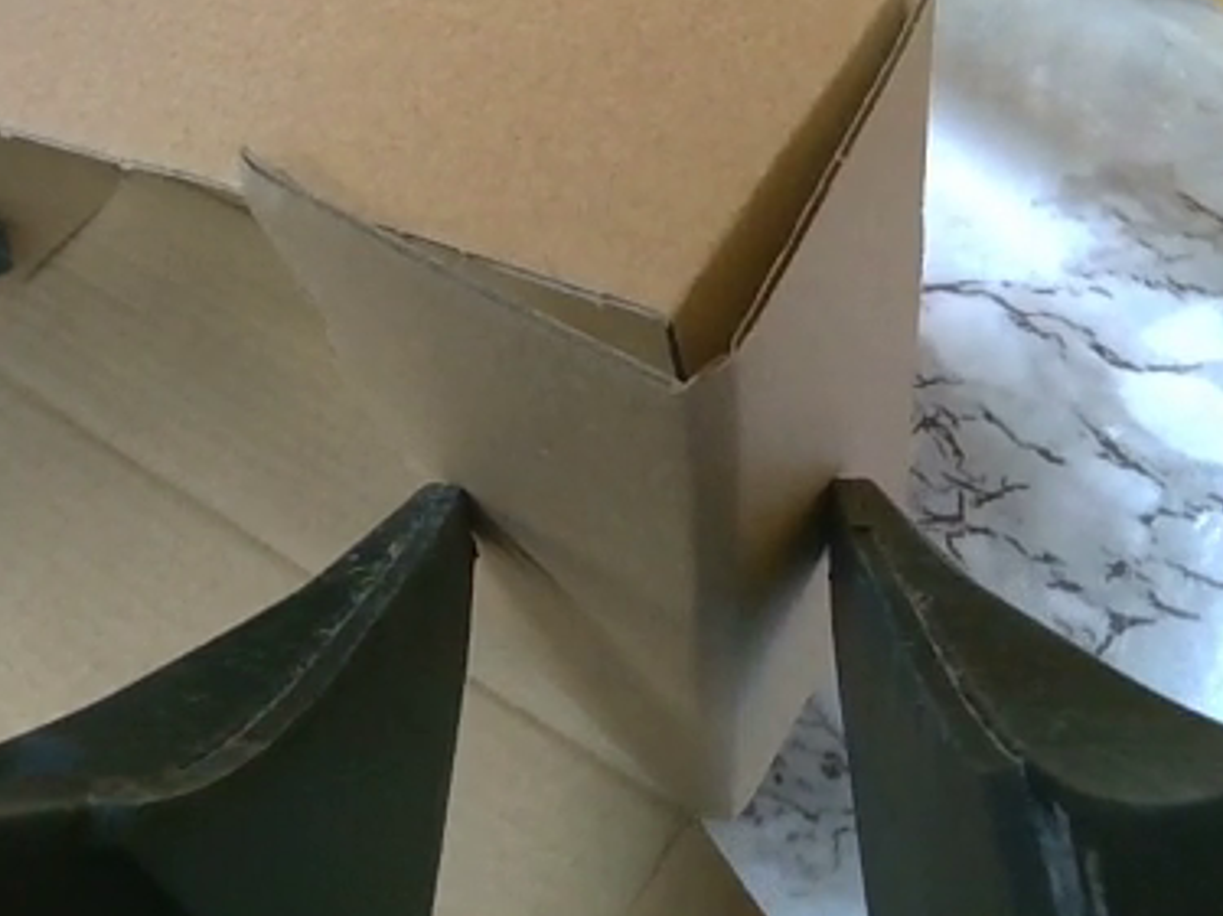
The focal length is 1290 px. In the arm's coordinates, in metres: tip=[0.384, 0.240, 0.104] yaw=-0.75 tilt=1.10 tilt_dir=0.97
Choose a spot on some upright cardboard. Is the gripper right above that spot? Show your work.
Upright cardboard: pixel (693, 431)
Going straight down, the gripper lands at: (647, 508)
Offset right in the image ≈ 0.018 m
Offset up in the image ≈ 0.003 m
Image right, in the arm's axes = (cos(yaw), sin(yaw)) = (cos(-0.75), sin(-0.75)) = (0.732, -0.682)
Image up, in the arm's axes = (-sin(yaw), cos(yaw)) = (0.682, 0.732)
Move = offset right * image right + offset up * image up = 0.018 * (0.732, -0.682) + 0.003 * (0.682, 0.732) = (0.015, -0.010) m
Goal = tip + move = (0.384, 0.240) + (0.015, -0.010) = (0.399, 0.230) m
Length of the move = sqrt(0.015^2 + (-0.010)^2) = 0.018 m
Lined up (within 0.02 m)? 0.018 < 0.02, so yes
